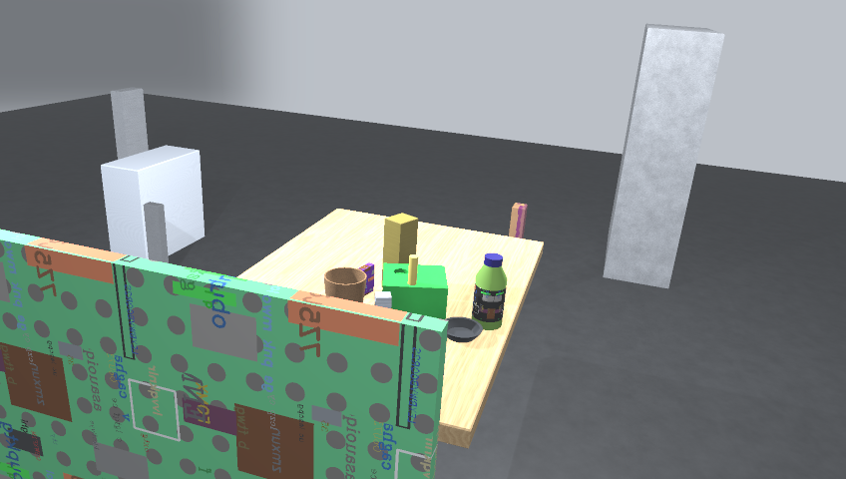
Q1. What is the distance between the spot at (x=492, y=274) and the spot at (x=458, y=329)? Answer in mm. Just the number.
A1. 107

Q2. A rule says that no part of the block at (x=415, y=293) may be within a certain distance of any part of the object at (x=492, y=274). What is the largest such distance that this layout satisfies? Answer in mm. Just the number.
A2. 45

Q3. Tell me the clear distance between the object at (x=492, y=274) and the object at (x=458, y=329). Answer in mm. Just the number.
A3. 6

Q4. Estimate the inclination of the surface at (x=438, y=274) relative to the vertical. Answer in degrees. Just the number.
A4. 90

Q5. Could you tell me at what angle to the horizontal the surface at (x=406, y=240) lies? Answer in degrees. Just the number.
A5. 90

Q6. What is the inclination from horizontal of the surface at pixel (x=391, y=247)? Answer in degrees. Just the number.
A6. 90

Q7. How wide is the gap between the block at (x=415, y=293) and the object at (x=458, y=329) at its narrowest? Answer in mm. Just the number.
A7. 6

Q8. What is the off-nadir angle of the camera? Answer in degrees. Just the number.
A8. 69

